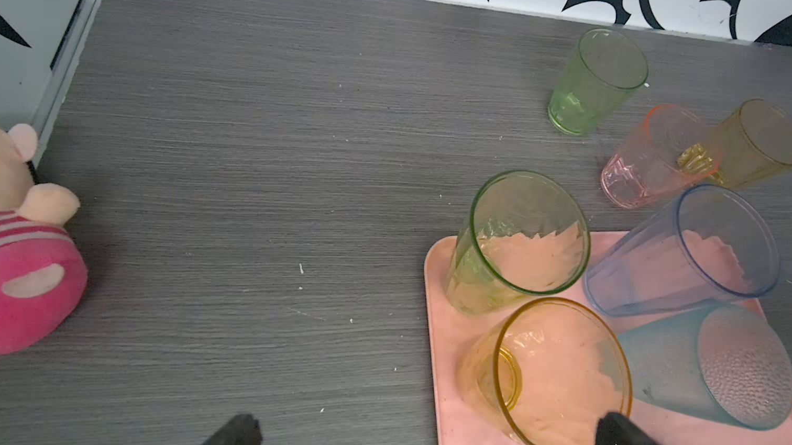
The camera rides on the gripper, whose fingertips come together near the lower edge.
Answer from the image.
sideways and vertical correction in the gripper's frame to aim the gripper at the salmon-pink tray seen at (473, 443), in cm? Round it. 5 cm to the right; 20 cm down.
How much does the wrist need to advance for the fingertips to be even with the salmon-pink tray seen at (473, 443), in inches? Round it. 5 in.
